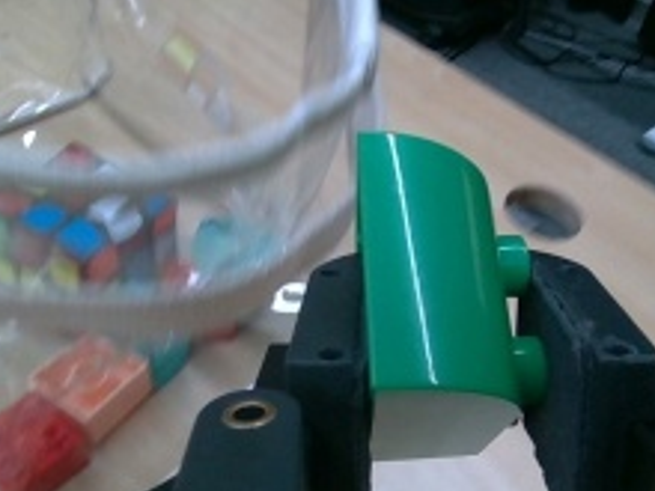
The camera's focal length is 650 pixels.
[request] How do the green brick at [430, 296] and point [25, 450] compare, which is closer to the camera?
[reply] The green brick at [430, 296]
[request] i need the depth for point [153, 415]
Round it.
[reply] 28 cm
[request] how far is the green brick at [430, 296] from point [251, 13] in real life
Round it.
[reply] 48 cm
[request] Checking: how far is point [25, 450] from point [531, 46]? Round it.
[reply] 191 cm
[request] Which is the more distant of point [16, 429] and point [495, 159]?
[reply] Point [495, 159]
